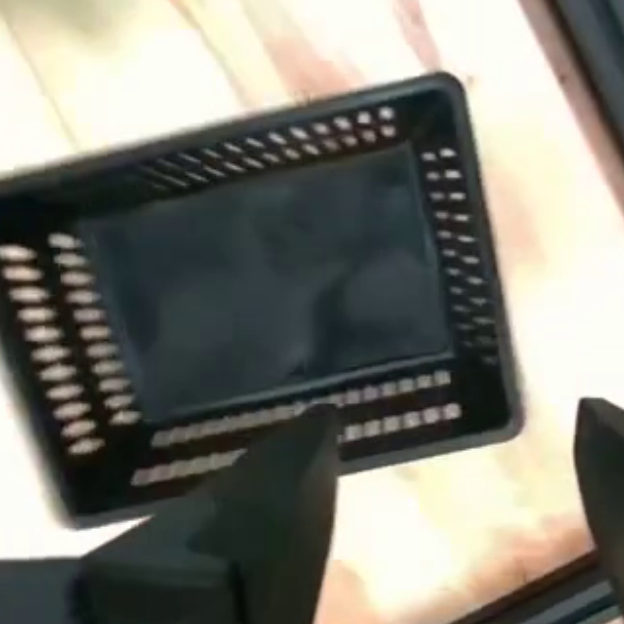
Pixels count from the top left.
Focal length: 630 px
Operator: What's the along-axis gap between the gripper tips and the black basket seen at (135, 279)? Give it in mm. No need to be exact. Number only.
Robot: 142
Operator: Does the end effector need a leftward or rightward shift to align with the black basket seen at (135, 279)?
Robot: left
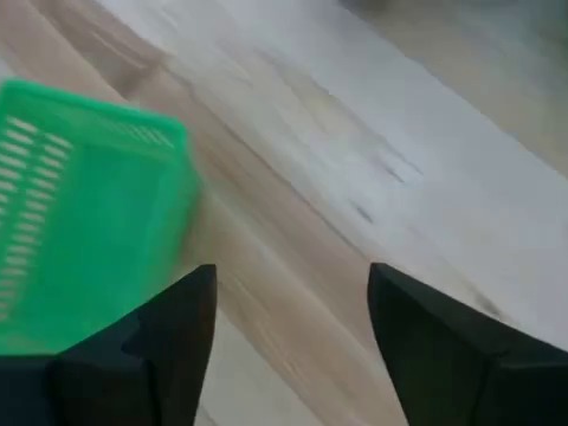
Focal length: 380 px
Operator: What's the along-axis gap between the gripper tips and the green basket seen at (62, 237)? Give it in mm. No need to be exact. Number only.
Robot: 127
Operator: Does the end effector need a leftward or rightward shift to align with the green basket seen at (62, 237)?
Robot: left
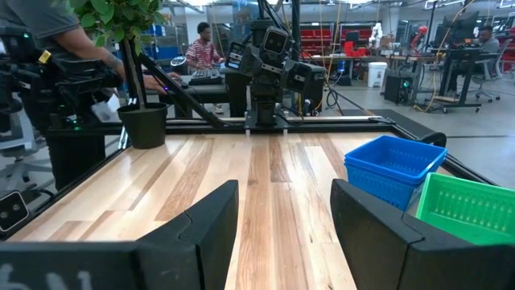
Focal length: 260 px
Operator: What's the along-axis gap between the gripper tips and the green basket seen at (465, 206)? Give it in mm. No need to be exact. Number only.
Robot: 227
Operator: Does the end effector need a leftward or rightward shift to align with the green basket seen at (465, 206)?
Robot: right
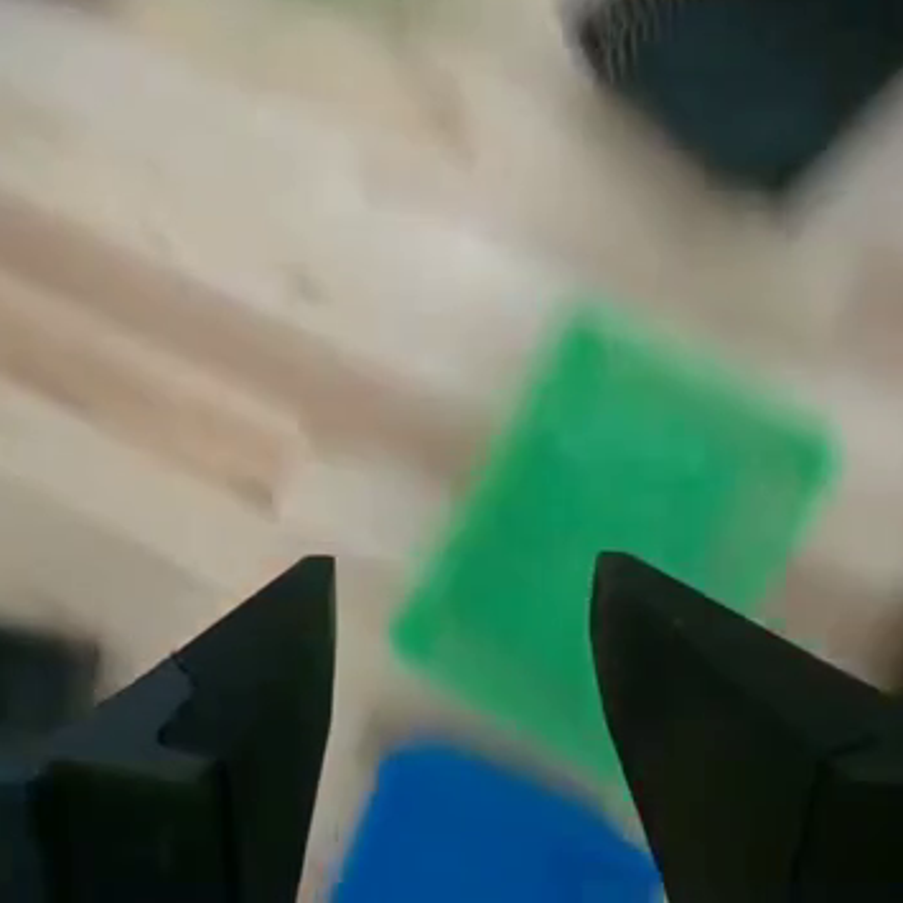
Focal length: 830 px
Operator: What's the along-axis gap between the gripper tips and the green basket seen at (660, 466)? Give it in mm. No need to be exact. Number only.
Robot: 244
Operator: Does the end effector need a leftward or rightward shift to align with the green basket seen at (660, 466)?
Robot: right
